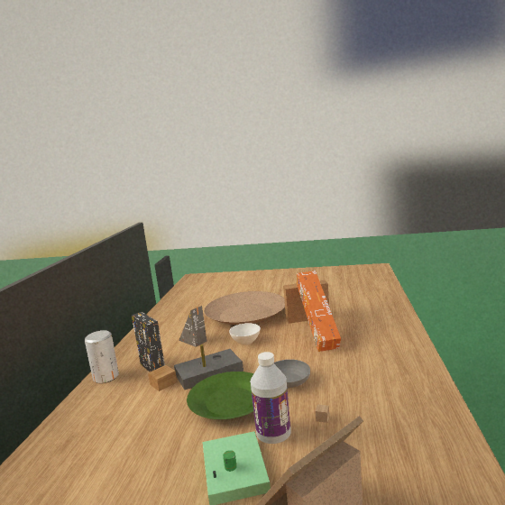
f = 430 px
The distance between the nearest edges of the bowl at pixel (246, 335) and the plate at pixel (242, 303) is 2.0 cm.
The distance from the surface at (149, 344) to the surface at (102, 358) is 12.2 cm.
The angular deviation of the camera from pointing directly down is 76°.
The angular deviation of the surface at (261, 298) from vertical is 59°.
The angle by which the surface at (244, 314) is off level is 0°.
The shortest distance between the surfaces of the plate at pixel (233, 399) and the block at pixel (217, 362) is 1.4 cm.
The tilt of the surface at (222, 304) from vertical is 60°.
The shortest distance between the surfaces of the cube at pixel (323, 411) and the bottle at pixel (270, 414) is 5.6 cm.
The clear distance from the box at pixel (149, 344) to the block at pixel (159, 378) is 1.7 cm.
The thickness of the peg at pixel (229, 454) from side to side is 2.2 cm.
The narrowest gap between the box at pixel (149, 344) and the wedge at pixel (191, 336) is 12.7 cm.
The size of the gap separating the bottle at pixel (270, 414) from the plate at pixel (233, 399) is 2.1 cm.
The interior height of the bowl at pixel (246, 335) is 3.3 cm.
